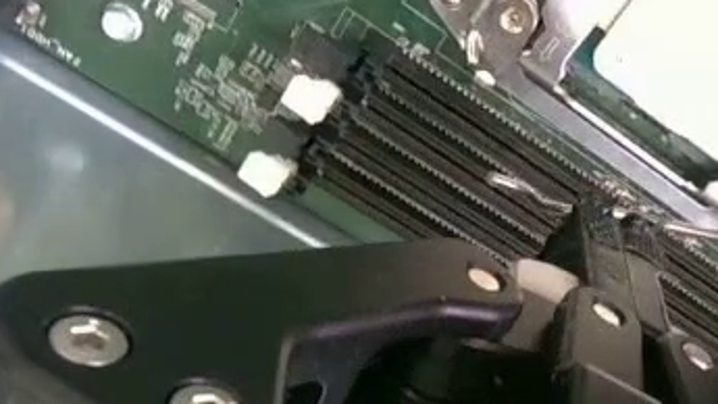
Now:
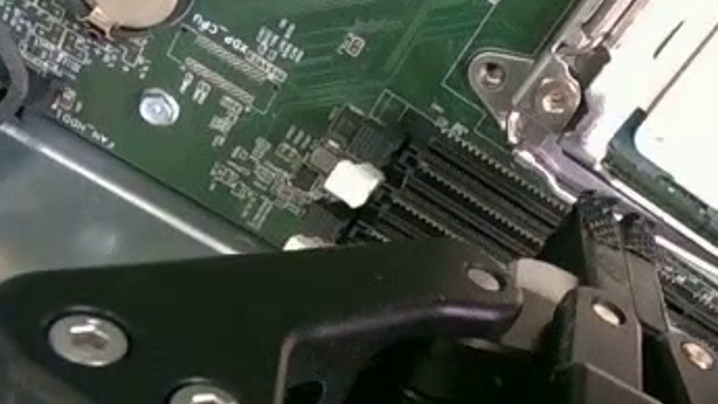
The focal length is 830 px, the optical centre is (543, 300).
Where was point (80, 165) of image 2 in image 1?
[44, 80]
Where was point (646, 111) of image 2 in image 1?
[604, 30]
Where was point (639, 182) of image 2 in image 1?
[601, 106]
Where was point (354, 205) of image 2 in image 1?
[313, 121]
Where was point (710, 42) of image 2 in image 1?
out of view
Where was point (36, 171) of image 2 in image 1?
out of view
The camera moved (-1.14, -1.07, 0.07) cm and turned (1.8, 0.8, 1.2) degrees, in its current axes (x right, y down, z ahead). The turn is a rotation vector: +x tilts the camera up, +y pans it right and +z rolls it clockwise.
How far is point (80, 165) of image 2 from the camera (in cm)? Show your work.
In image 1: (44, 80)
Lens distortion: too large to triangulate
Depth ≈ 17.1 cm
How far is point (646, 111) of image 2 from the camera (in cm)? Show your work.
In image 1: (604, 30)
Lens distortion: small
With the camera's turn undone = (604, 30) rotated by (-1.8, -0.8, -1.2) degrees = (586, 58)
Parallax in x = 586 − 646 = -60 px
Pixels from centre = 586 − 543 = 43 px
Depth = (focal length × move right − pixels from centre × move ahead) / parallax = (830 × (-1.14) − 43 × 0.07) / (-60) = (-946.2 − 3.01) / (-60) = -949.21 / (-60) = 15.8 cm
